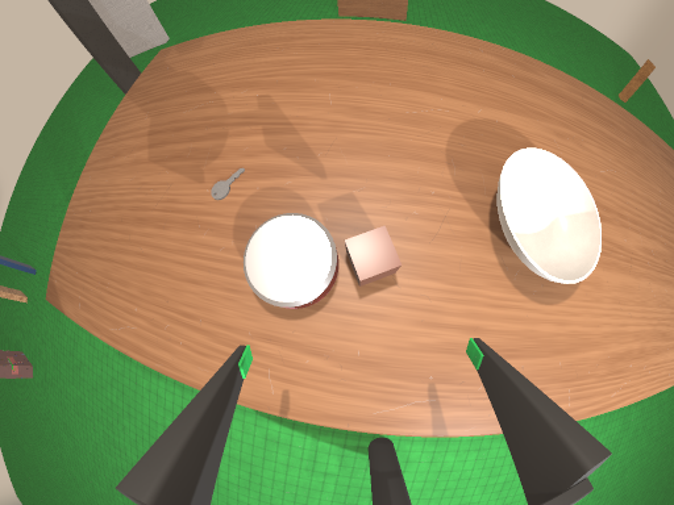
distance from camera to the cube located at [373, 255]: 21.5 centimetres.
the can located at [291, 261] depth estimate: 22.0 centimetres.
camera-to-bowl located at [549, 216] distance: 24.4 centimetres.
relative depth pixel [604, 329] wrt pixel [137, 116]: -14.9 centimetres.
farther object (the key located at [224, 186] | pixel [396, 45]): Pixel [396, 45].
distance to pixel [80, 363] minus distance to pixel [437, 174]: 58.6 centimetres.
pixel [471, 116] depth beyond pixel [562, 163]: 7.7 centimetres.
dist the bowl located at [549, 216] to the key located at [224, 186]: 39.2 centimetres.
